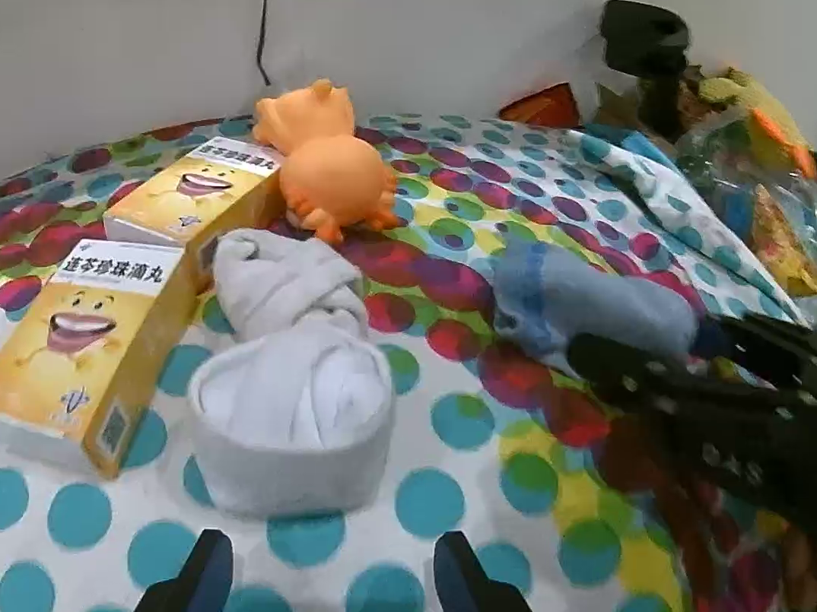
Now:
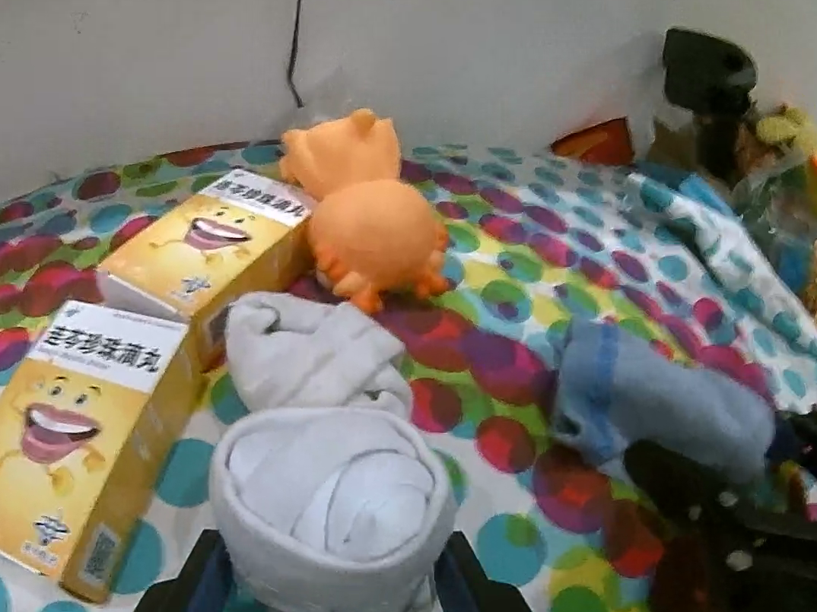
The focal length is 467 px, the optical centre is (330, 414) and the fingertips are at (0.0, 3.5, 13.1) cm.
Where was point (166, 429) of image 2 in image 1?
[166, 334]
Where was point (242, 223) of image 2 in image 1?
[224, 176]
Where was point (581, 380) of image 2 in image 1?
[512, 284]
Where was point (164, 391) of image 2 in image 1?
[166, 299]
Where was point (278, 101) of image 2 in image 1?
[249, 82]
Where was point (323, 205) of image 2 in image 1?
[290, 158]
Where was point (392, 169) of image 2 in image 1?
[347, 127]
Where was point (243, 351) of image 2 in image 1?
[226, 273]
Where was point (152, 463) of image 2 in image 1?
[155, 360]
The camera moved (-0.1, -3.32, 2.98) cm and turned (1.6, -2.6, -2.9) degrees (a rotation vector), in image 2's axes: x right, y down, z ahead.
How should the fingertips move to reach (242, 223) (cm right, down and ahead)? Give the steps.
Match in image 1: (224, 176)
Lens distortion: too large to triangulate
Estimated depth ~ 16.7 cm
Right of the camera ~ -3.4 cm
Down from the camera ~ -7.4 cm
From the fingertips = (right, down, depth) - fingertips = (-3.4, -7.4, 16.7) - (0.0, 3.5, 13.1) = (-3.4, -10.9, 3.6) cm
Between the fingers? no
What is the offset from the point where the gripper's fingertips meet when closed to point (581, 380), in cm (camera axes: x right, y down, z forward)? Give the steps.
Match in image 1: (512, 284)
Lens distortion: too large to triangulate
Estimated depth ~ 14.0 cm
Right of the camera ~ 8.4 cm
Down from the camera ~ -1.1 cm
From the fingertips = (right, down, depth) - fingertips = (8.4, -1.1, 14.0) - (0.0, 3.5, 13.1) = (8.4, -4.6, 0.9) cm
Between the fingers? no
